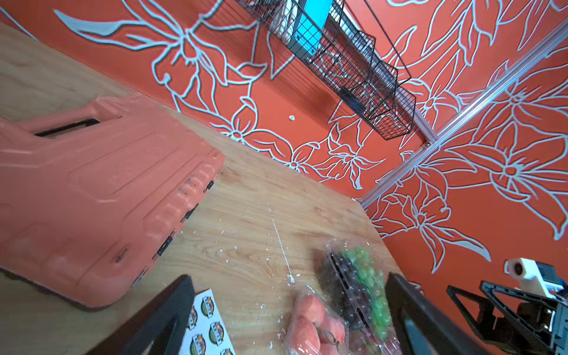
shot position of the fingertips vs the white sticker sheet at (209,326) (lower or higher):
higher
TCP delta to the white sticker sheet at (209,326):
3.6 inches to the left, 6.7 inches down, 2.7 inches forward
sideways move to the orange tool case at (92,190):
7.6 inches to the left
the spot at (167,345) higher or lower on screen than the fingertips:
lower
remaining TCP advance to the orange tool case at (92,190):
4.2 inches
